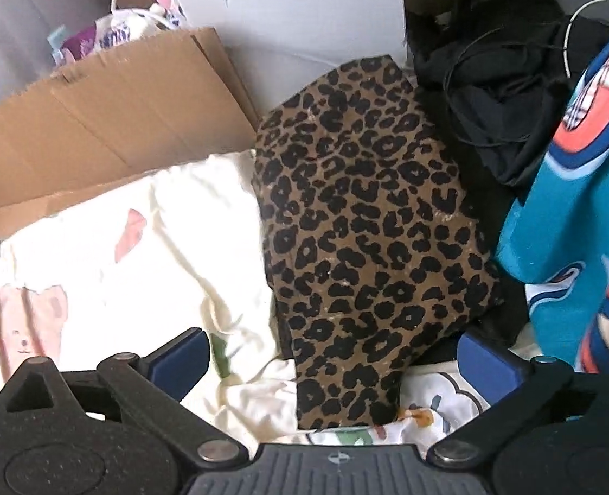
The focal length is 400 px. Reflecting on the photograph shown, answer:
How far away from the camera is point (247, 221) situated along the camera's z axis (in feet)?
1.53

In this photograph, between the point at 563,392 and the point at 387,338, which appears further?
the point at 387,338

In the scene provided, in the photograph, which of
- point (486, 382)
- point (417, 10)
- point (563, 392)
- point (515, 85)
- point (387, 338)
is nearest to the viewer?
point (563, 392)

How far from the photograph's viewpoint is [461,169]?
1.329ft

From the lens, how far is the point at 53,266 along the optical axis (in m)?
0.55

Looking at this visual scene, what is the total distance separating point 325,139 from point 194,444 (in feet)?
1.26

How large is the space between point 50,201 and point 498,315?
739 millimetres

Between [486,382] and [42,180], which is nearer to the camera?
[486,382]

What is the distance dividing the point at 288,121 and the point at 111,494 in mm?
433

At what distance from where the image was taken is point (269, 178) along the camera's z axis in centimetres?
40.1

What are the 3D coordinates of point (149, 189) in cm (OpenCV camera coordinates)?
(-22.2, -8.1, 54.3)

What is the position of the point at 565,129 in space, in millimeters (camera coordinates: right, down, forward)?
(171, -79, 219)

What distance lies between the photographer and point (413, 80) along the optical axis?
1.490 feet

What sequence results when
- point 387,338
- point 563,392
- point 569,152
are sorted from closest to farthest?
1. point 563,392
2. point 569,152
3. point 387,338

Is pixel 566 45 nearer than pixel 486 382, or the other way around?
pixel 486 382

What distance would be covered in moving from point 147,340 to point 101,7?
0.63 meters

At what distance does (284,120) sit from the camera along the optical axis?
0.45 meters

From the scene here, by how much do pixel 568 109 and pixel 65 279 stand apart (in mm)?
635

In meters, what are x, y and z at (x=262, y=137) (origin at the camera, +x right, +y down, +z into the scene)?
(-0.049, -0.123, 0.441)

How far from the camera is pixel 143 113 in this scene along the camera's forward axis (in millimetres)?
473

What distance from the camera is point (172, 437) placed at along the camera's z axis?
0.204 ft

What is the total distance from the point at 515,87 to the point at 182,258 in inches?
17.78

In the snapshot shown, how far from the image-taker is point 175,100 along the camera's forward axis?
1.481ft
